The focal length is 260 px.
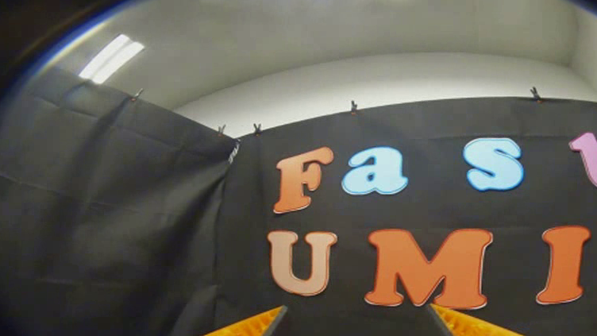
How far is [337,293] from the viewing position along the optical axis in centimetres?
65.7

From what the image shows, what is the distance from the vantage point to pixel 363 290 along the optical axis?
2.028ft

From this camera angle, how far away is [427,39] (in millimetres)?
1409

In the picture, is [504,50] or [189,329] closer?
[189,329]

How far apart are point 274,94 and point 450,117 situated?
1340 millimetres

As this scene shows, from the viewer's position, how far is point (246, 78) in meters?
2.00

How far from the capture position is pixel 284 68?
1.89 metres

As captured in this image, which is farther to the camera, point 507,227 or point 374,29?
point 374,29

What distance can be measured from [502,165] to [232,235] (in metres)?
0.96

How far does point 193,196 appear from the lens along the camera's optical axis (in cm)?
99.1

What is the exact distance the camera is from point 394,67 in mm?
1484

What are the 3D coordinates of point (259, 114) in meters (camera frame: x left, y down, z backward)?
(0.280, -0.424, -1.761)

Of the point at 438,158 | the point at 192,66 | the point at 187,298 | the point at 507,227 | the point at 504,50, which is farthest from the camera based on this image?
the point at 192,66

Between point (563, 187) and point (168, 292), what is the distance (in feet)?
4.44

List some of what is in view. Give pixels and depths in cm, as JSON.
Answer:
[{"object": "pale ceiling", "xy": [360, 26], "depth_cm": 144.5}]

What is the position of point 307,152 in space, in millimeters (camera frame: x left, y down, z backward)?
(-31, -62, -932)

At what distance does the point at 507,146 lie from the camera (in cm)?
53.5

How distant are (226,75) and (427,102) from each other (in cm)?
172.1
